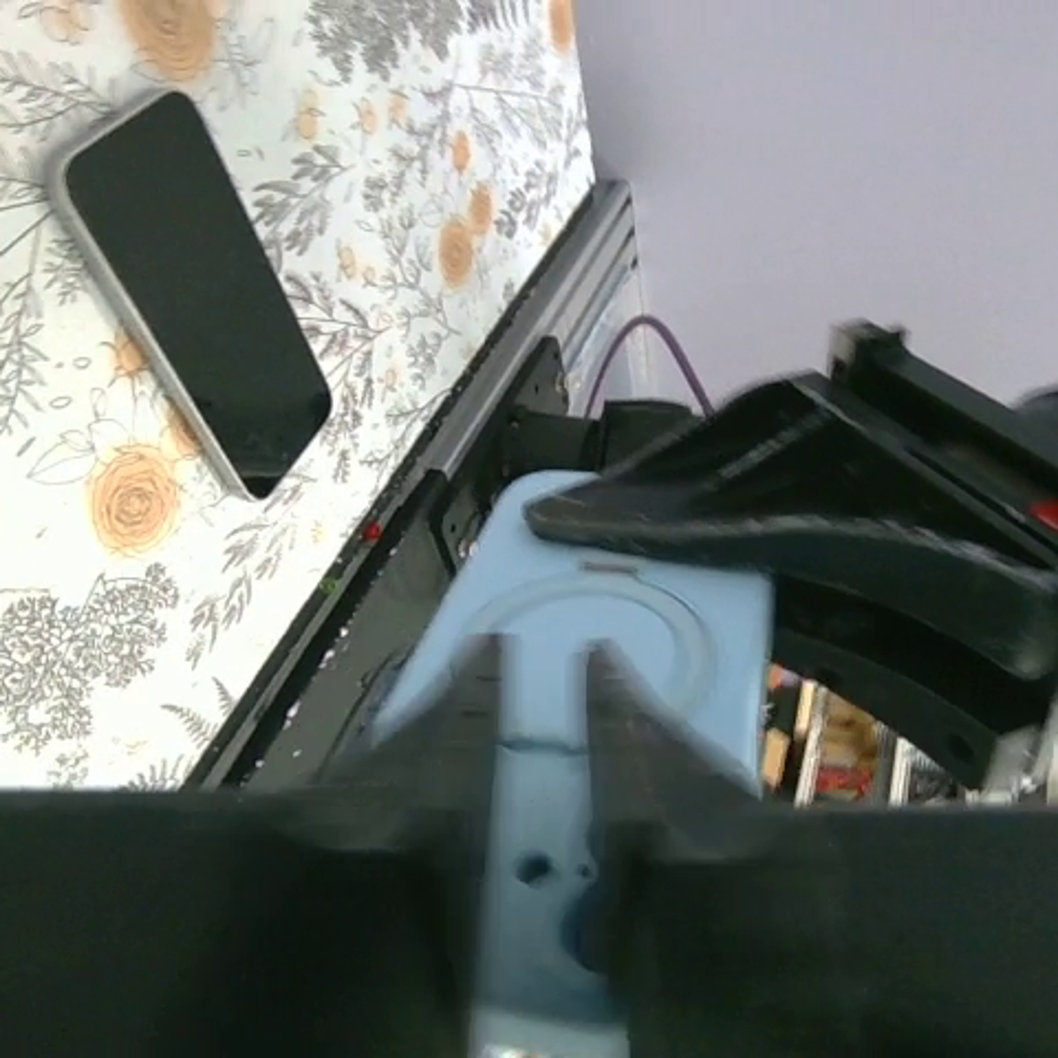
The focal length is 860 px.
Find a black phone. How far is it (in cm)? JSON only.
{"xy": [153, 210], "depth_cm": 29.1}
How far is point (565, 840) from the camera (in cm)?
13.2
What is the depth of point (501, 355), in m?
0.571
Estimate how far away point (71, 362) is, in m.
0.280
